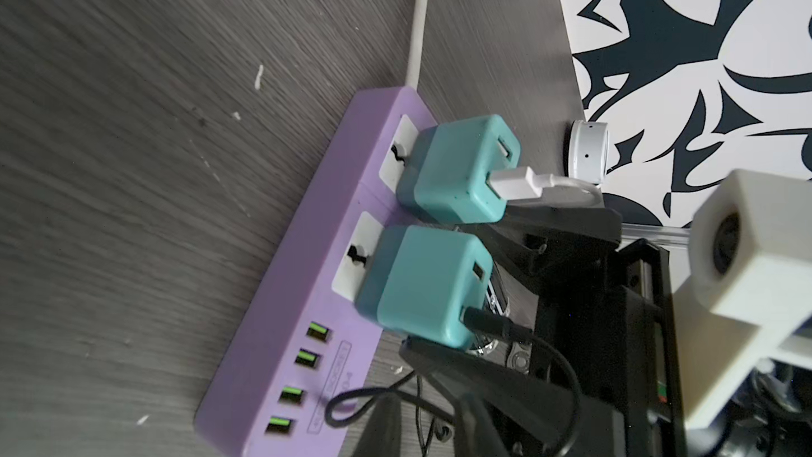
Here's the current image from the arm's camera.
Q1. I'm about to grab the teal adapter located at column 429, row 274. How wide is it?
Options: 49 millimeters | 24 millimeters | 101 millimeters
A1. 49 millimeters

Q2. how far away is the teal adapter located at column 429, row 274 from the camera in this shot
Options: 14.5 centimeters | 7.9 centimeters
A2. 14.5 centimeters

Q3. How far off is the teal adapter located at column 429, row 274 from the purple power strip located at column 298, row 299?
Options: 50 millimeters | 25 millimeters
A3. 50 millimeters

